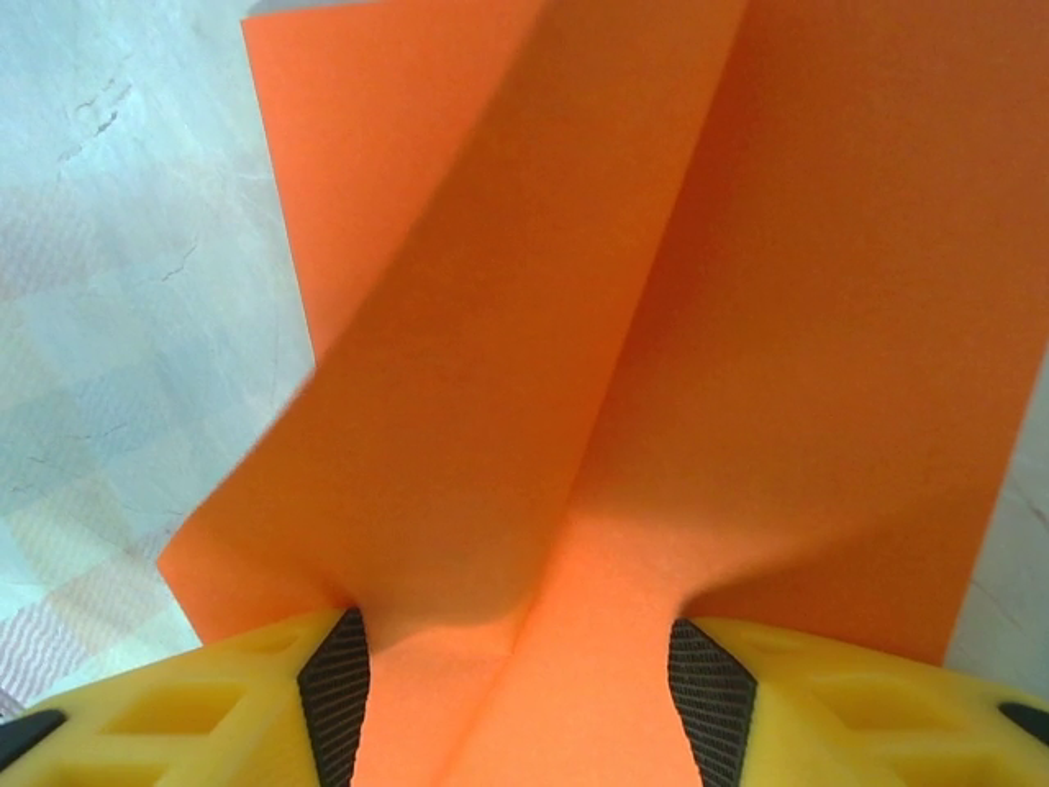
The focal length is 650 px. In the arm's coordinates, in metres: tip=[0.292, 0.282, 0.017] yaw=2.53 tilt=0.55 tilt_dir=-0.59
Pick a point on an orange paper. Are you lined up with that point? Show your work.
Orange paper: pixel (518, 476)
Going straight down, the gripper lands at: (560, 595)
Gap right in the picture ≈ -0.006 m
Gap up in the picture ≈ 0.022 m
Picture right, in the arm's axes = (cos(yaw), sin(yaw)) = (cos(2.53), sin(2.53)) = (-0.819, 0.574)
Picture up, in the arm's axes = (-sin(yaw), cos(yaw)) = (-0.574, -0.819)
Move = gap right · picture right + gap up · picture up = -0.006 · (-0.819, 0.574) + 0.022 · (-0.574, -0.819) = (-0.008, -0.021) m
Target = tip + move = (0.292, 0.282) + (-0.008, -0.021) = (0.284, 0.261) m
Length of the move = √((-0.008)² + (-0.021)²) = 0.022 m
Lined up (within 0.02 m)? 0.022 ≥ 0.02, so no
